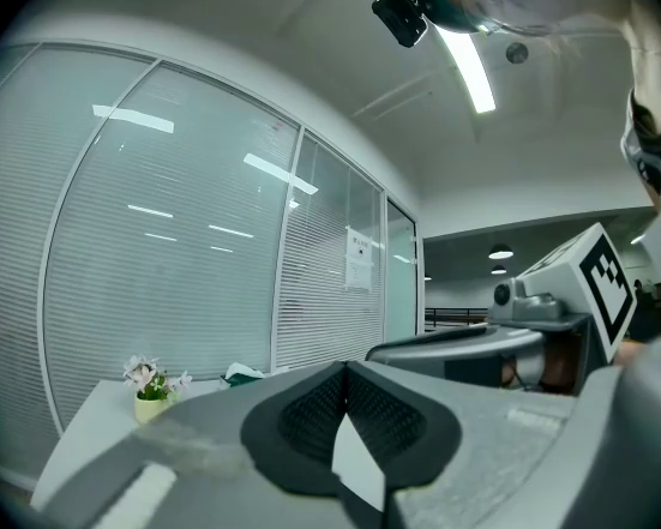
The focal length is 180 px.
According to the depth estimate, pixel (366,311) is 1.4 m from the camera.
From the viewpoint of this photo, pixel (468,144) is 1.9 m away.
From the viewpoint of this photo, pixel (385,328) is 1.5 m away.
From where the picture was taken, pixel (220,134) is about 0.7 m away.
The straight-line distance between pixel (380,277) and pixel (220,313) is 1.2 m.
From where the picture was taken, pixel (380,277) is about 1.5 m away.
